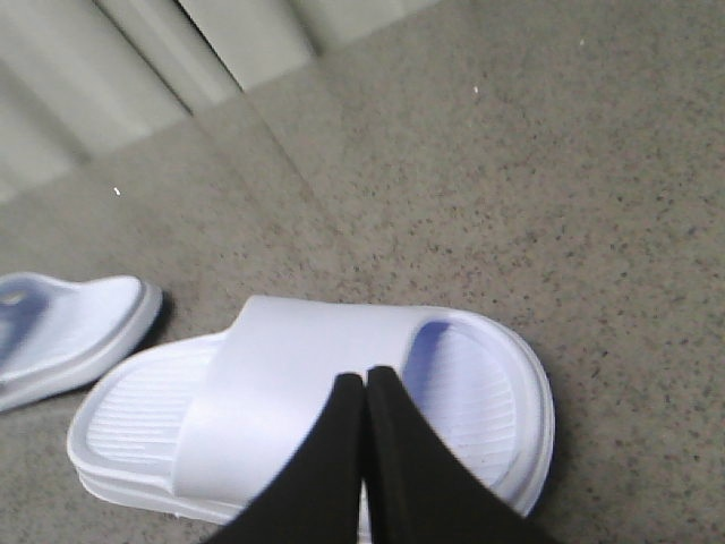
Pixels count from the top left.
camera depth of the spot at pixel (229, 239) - 41 centimetres.
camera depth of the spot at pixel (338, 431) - 9 centimetres.
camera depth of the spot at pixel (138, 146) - 67 centimetres.
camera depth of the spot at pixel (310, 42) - 59 centimetres.
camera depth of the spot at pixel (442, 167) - 35 centimetres.
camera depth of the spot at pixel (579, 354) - 22 centimetres.
